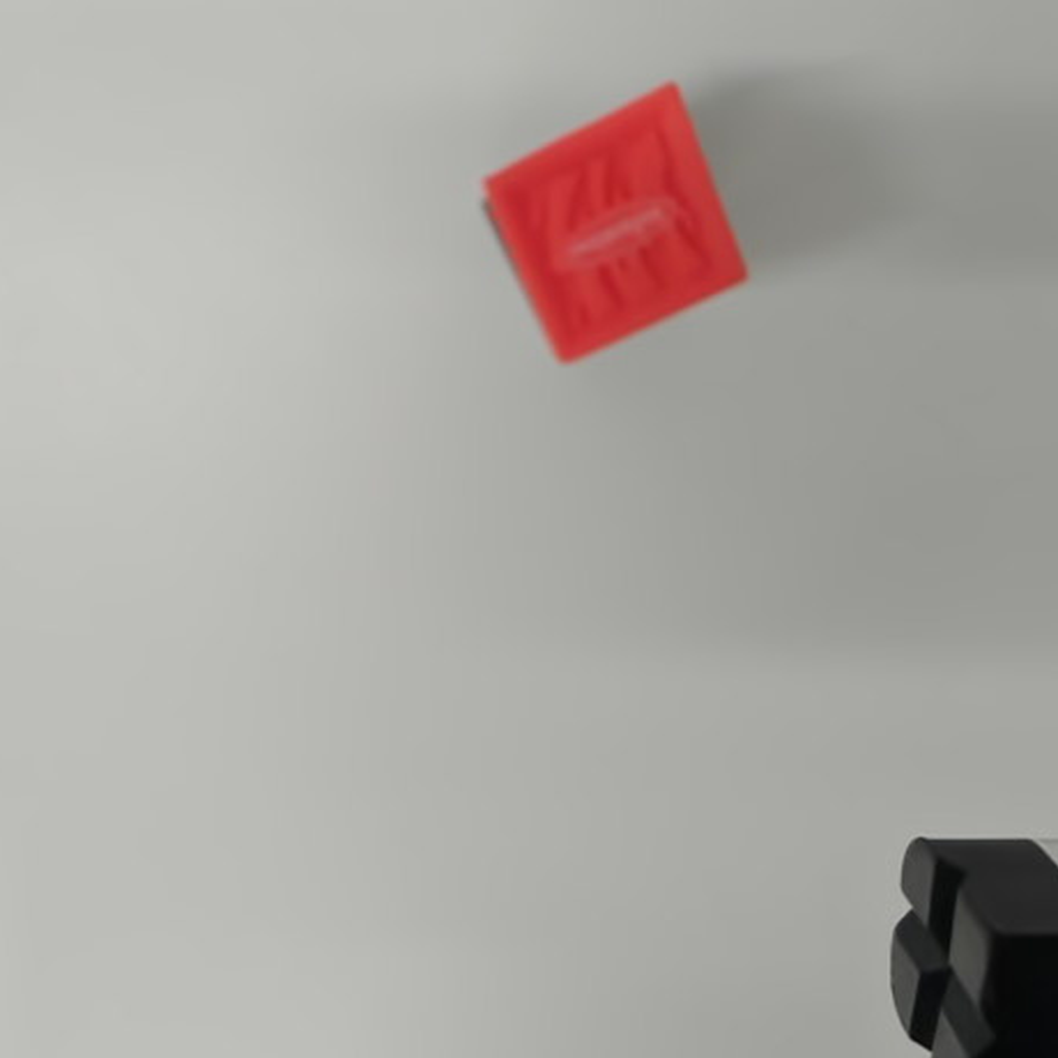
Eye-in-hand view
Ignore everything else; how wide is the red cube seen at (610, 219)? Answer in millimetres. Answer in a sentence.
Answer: The width across the red cube seen at (610, 219) works out to 56 mm.
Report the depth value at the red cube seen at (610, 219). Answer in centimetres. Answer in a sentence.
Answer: Looking through the camera, the red cube seen at (610, 219) is about 30.9 cm away.
